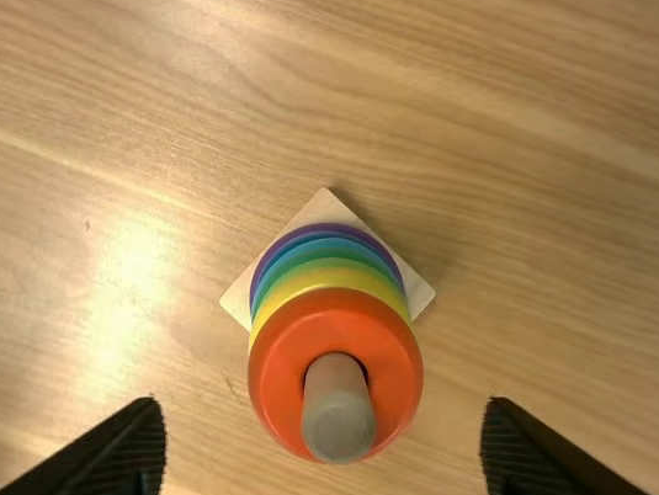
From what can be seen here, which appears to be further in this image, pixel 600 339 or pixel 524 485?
pixel 600 339

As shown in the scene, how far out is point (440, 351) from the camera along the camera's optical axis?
275mm

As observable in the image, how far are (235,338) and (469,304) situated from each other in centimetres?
13.5

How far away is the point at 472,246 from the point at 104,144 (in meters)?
0.22

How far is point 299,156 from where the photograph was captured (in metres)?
0.27

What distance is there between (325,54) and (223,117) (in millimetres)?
66

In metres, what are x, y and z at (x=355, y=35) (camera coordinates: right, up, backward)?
(0.014, 0.117, -0.264)

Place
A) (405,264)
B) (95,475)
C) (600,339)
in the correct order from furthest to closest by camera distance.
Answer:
(600,339) > (405,264) > (95,475)

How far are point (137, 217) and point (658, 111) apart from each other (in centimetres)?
29.9

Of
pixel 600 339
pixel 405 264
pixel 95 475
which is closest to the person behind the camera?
pixel 95 475

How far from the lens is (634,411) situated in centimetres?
27.8

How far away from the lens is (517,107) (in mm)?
267

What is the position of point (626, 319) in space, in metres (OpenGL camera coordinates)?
(0.170, -0.041, -0.275)

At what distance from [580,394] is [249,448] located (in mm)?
195

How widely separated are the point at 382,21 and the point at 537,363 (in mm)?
213

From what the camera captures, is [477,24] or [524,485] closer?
[524,485]

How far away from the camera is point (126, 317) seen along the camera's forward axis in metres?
0.27

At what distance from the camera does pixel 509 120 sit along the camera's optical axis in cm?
26.7

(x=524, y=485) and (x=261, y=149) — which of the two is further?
(x=261, y=149)

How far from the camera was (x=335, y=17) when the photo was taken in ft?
0.86

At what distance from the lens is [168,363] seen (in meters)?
0.27

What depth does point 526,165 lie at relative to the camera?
0.882ft

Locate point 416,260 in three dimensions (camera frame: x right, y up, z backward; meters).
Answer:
(0.049, -0.007, -0.272)
